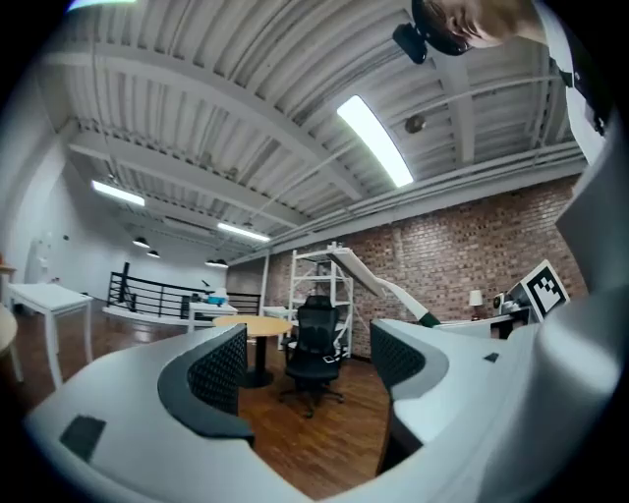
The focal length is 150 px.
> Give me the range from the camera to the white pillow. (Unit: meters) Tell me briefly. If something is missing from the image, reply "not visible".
not visible
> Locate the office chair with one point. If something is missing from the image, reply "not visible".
column 316, row 339
